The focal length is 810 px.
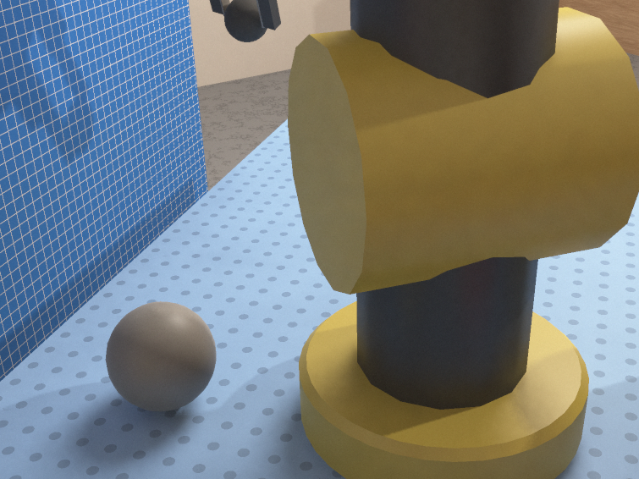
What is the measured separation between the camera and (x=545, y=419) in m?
0.361

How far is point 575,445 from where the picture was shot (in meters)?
0.380

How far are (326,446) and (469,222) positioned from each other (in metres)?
0.135

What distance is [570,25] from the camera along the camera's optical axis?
330 millimetres

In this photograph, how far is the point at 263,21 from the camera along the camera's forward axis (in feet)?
2.302

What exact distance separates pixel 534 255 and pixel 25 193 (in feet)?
1.637

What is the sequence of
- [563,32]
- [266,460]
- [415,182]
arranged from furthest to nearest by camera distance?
1. [266,460]
2. [563,32]
3. [415,182]

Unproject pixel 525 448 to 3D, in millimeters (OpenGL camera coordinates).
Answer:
(88, -90, -349)

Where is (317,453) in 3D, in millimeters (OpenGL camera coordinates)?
(-1, -103, -390)

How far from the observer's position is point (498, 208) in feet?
1.018

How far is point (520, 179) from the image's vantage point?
308 mm

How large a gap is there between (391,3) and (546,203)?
3.81 inches

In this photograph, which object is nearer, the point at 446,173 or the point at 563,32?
the point at 446,173

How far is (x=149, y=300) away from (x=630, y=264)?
32.3 cm

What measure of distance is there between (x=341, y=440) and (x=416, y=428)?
0.035m

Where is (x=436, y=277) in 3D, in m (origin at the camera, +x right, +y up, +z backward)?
(0.049, -0.016, -0.339)

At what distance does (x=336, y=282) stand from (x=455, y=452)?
0.088m

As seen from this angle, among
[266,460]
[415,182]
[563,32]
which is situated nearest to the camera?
[415,182]

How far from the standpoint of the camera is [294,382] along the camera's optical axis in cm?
44.6

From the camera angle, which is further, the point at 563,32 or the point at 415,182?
the point at 563,32

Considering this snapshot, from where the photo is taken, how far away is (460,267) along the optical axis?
1.100ft

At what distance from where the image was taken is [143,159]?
2.903 ft
